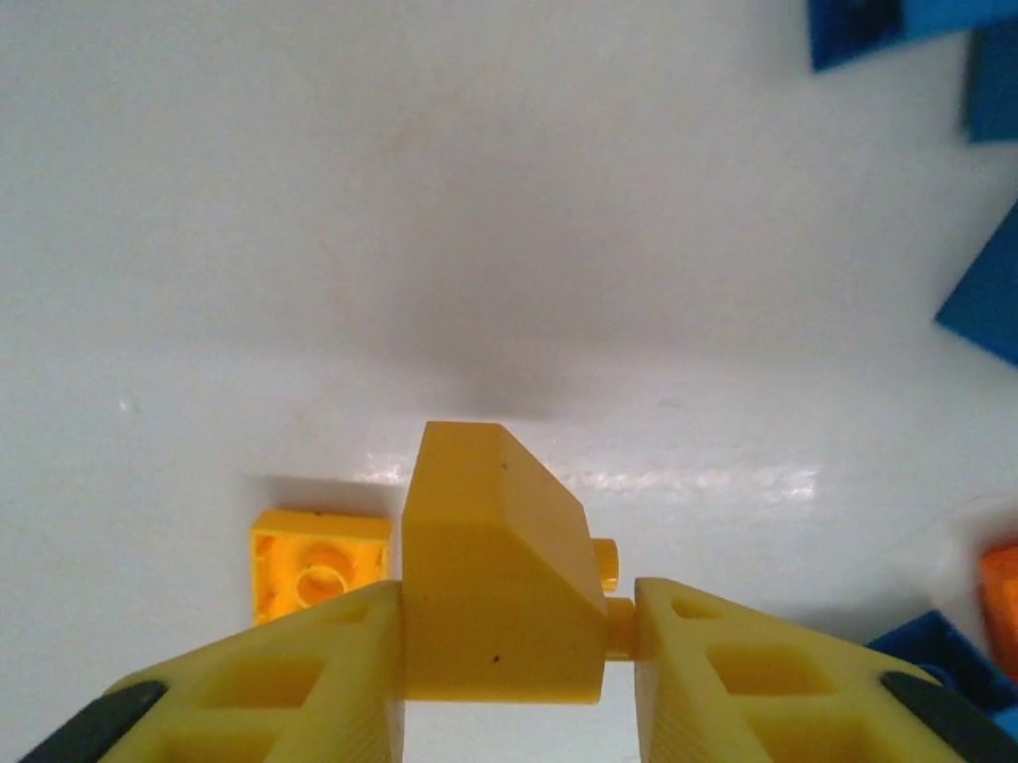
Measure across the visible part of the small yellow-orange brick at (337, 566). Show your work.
Physical size ≈ 3.2 cm
Edge pixels: (250, 566), (390, 566)
Size in pixels = 390 - 250 = 140 px
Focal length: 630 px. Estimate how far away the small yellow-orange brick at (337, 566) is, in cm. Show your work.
Distance from the camera = focal length × physical size / size in pixels = 630 × 3.2 / 140 = 14.4 cm
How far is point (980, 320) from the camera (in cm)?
12.9
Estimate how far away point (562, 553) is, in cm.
9.1
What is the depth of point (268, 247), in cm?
13.5
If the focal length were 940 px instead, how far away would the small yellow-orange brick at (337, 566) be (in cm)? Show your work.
Distance from the camera = focal length × physical size / size in pixels = 940 × 3.2 / 140 = 21.5 cm
